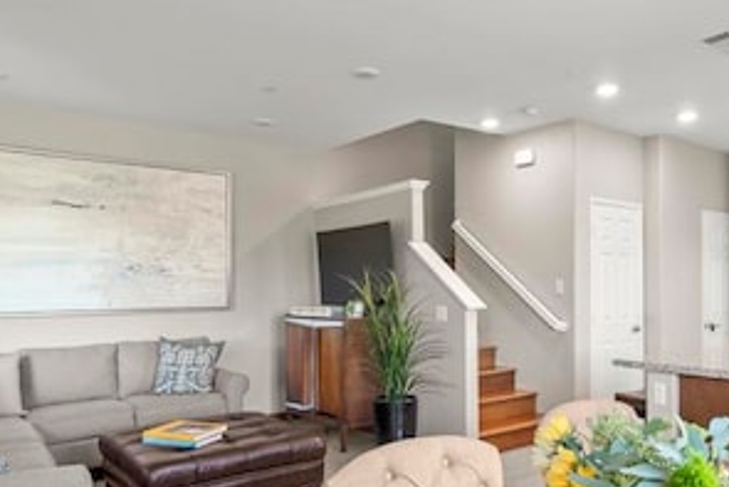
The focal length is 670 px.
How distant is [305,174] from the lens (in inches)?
274

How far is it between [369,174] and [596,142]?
2899 mm

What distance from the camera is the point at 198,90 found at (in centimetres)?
497

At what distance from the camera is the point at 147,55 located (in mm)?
4276

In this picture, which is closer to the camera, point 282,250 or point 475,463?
point 475,463

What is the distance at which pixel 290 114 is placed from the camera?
555cm

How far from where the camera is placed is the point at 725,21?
3.38 meters

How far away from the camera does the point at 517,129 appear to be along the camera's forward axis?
5.95m

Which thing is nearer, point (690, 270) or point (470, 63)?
point (470, 63)

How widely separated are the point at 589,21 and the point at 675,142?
126 inches

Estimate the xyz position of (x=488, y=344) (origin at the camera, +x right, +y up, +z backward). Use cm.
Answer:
(120, -97, -622)

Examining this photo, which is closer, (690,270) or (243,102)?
(243,102)

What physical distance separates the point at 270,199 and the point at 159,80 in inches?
83.7

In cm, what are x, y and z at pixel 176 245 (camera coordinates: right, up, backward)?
(-160, -4, -618)

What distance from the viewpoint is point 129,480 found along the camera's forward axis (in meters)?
3.60

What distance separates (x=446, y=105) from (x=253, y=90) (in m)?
1.40

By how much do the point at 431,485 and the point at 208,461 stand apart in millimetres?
2247

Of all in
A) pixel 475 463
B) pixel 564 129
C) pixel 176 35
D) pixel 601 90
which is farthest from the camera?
pixel 564 129

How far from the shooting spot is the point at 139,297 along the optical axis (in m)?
5.96

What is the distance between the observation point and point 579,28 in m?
3.57

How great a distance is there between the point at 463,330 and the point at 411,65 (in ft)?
6.47

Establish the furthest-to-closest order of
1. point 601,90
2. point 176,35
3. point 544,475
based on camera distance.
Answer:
point 601,90
point 176,35
point 544,475

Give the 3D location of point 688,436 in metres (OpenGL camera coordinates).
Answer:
(0.49, -0.29, -0.94)
